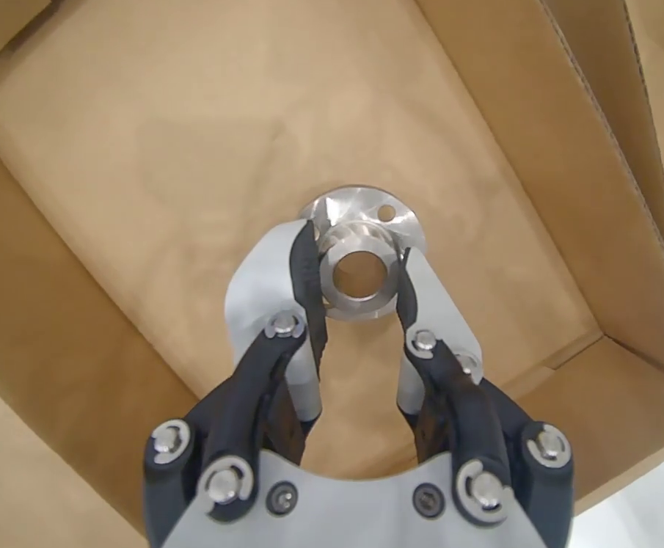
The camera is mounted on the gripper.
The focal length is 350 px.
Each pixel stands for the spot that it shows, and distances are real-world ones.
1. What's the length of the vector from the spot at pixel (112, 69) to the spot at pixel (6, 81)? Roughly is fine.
51 millimetres
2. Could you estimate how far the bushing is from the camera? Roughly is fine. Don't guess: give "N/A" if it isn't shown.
145 millimetres
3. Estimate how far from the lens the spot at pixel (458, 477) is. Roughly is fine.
63 millimetres
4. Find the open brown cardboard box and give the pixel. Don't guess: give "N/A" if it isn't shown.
(168, 123)
